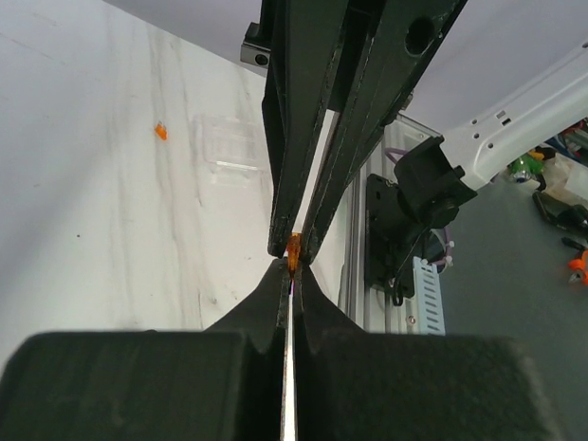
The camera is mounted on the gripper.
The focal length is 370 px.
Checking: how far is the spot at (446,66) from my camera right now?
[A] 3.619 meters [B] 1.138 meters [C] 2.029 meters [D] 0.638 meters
[D]
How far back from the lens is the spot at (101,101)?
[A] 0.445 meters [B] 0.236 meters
[A]
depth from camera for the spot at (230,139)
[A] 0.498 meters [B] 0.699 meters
[A]
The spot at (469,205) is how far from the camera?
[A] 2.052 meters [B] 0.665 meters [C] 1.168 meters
[B]
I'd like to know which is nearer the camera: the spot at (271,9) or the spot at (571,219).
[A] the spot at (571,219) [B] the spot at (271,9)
[B]
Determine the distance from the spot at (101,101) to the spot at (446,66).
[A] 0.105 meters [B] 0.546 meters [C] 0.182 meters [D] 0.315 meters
[B]
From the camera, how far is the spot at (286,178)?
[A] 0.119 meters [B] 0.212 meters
[A]
